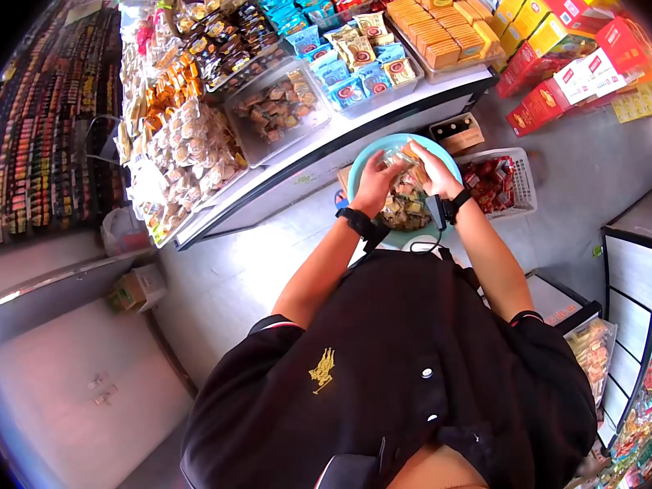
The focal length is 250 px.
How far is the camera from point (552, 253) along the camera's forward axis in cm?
107.9

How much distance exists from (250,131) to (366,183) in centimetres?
59.5

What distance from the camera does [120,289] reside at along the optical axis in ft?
6.65

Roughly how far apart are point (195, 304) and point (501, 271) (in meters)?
2.24

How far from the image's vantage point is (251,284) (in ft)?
5.76

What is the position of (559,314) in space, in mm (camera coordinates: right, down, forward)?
(1093, 317, 758)

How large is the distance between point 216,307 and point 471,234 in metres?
1.96

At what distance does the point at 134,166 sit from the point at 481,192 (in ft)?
5.77

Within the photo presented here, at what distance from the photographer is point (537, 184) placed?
1101mm

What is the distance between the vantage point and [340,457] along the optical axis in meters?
0.13

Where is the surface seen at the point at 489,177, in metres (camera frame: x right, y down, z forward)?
(0.939, -0.404, 1.189)

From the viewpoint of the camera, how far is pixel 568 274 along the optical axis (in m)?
1.03

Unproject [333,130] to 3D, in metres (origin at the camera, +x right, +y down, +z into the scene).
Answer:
(0.022, -0.375, 0.767)

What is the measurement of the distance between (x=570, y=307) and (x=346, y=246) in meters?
1.20

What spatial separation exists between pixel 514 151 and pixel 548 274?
79.0 cm

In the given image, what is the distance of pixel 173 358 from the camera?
243.5 centimetres

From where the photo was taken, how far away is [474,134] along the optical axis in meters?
0.97

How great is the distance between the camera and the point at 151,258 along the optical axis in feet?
6.83
